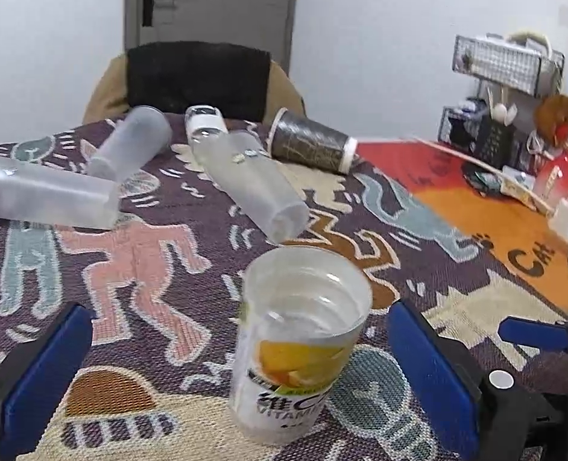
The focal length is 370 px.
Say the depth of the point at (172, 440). 8.4 inches
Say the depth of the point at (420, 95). 45.1 inches
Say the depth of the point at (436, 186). 25.3 inches
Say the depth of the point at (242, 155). 17.7 inches
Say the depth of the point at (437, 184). 25.8 inches
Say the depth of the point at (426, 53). 42.2 inches
